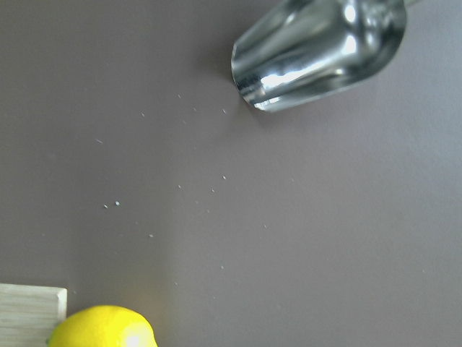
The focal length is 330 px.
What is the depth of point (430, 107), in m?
0.326
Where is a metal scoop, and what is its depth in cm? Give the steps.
Pixel: (310, 50)
Opposite edges: (232, 70), (405, 17)
Size in pixels = sqrt((405 - 232)**2 + (70 - 17)**2) = 181 px
Real size ~ 15.4 cm
Depth = focal length * real size / size in pixels = 330 * 15.4 / 181 = 28.1 cm
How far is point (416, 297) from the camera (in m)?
0.337
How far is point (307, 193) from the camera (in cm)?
32.6
